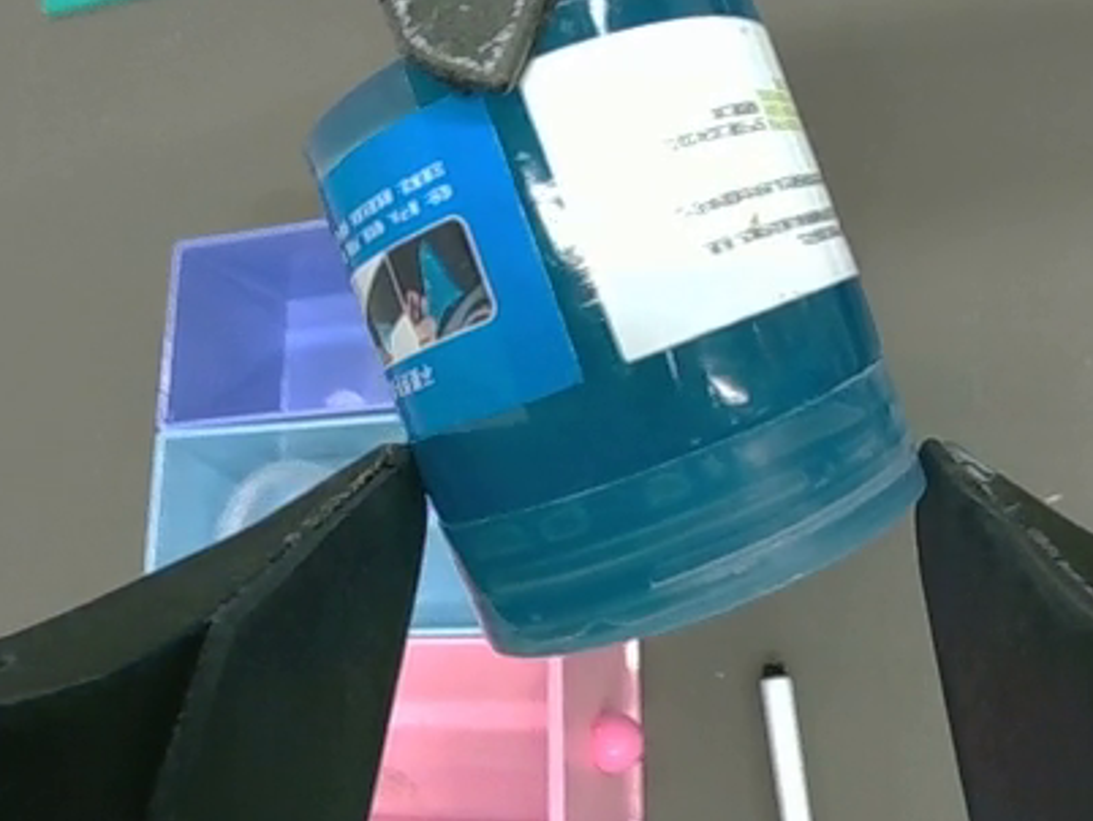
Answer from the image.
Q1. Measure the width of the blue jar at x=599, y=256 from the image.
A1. 5.7 cm

